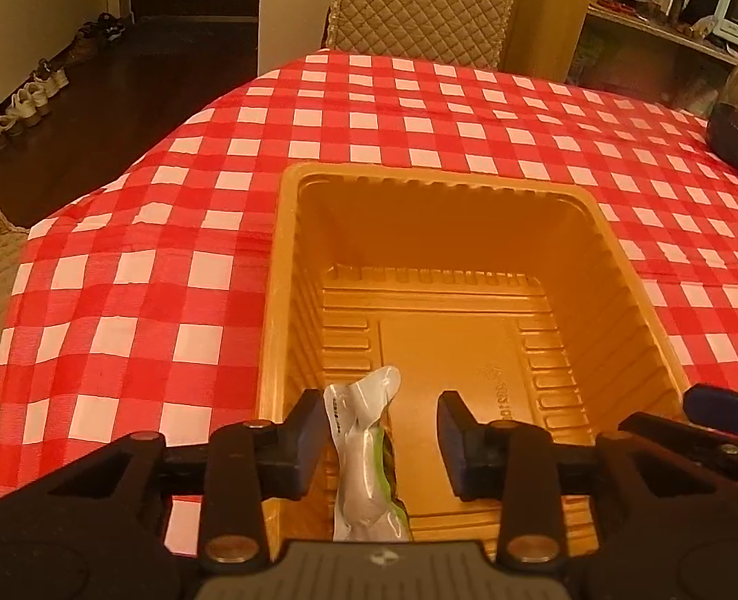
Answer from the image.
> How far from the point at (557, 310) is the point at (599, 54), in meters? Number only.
1.348
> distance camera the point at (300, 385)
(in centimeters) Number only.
24.0
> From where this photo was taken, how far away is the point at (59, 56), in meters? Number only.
2.062
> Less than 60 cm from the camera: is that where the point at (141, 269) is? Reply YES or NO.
YES
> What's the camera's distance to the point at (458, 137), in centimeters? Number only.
49.0
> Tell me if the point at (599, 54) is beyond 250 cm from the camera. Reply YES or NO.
NO
